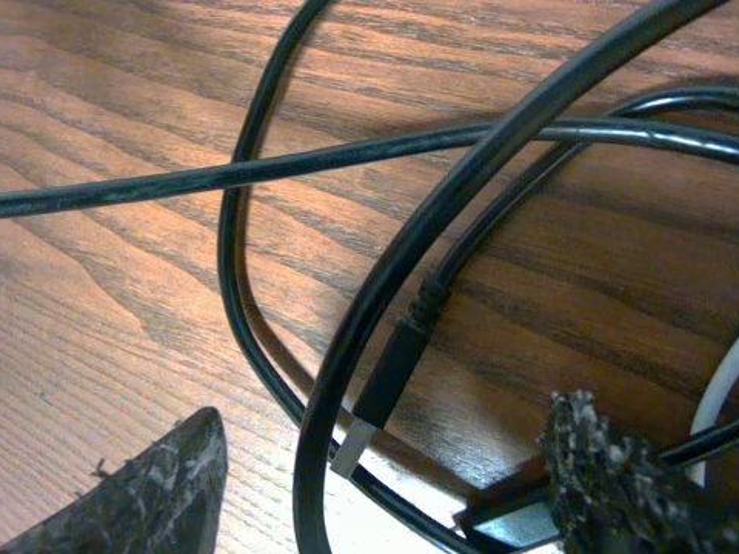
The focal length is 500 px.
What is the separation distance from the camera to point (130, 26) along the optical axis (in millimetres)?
149

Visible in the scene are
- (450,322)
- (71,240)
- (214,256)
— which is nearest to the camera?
(450,322)

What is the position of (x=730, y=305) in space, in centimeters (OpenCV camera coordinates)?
(6.5, 0.5, 8.8)

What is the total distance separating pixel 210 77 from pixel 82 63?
0.176 feet

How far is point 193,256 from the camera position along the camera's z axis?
0.139 m

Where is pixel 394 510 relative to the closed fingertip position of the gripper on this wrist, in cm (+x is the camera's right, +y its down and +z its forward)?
(0.5, 1.7, 1.5)

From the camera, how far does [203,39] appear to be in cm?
13.7

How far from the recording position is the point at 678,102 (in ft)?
0.293

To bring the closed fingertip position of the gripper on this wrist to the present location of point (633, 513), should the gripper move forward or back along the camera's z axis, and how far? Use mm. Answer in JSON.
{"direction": "back", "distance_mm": 29}

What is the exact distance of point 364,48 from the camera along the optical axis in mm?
118

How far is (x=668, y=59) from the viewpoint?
3.62 inches

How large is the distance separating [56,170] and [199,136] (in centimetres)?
6.1

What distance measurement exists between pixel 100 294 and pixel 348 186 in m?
0.090

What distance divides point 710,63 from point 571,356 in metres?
0.060

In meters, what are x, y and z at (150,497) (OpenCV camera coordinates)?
(-0.030, 0.031, 0.069)

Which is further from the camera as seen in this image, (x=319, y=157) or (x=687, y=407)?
(x=319, y=157)

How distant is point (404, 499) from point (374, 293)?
0.052 meters

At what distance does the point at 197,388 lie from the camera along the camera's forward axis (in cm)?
13.9

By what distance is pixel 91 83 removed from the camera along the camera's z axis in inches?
6.15

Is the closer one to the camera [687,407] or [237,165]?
[687,407]

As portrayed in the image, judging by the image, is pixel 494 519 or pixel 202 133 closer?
pixel 494 519

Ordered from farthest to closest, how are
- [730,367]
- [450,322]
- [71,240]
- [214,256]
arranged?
[71,240] → [214,256] → [450,322] → [730,367]

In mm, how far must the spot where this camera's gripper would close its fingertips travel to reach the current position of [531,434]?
34

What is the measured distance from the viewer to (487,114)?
4.17 inches

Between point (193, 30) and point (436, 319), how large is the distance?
10.6 cm

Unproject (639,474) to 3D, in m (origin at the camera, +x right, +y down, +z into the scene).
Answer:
(0.036, 0.027, 0.066)

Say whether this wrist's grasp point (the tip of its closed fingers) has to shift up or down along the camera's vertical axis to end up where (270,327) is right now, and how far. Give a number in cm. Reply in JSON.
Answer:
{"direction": "up", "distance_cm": 2.2}
